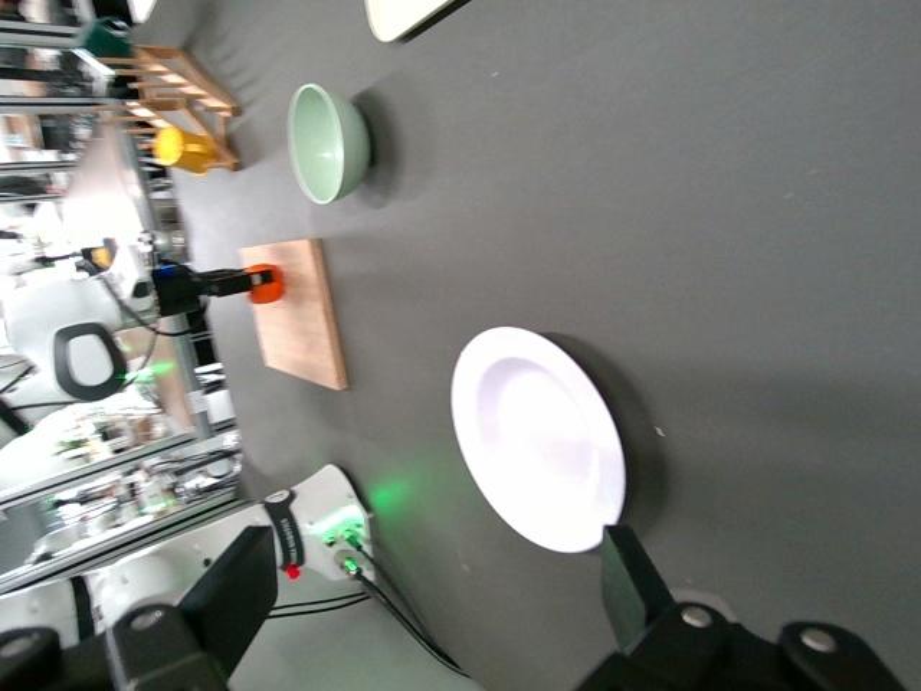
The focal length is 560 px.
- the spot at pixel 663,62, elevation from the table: 0.0cm.
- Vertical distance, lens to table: 36.7cm.
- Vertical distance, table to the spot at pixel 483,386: 2.4cm.
